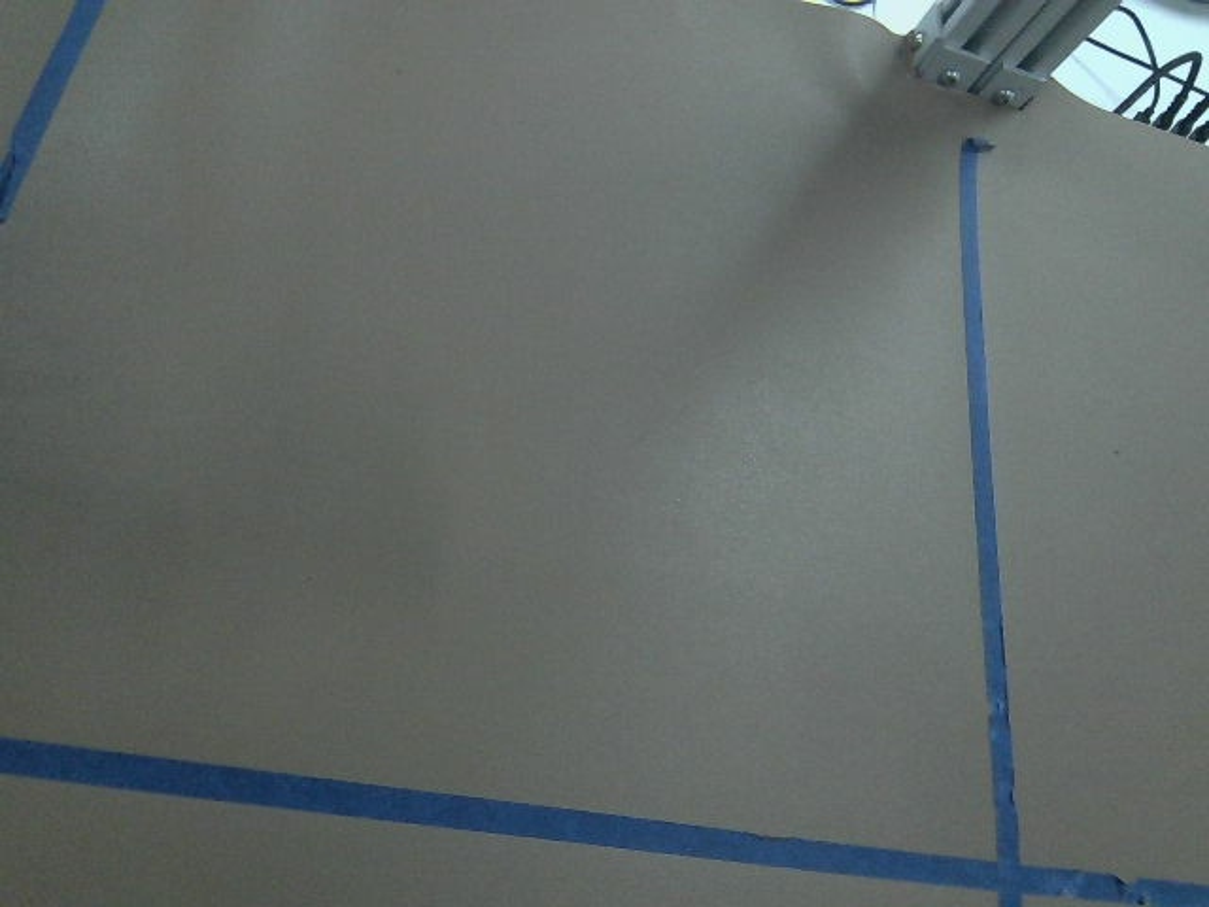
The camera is thirty centimetres above the tabletop.
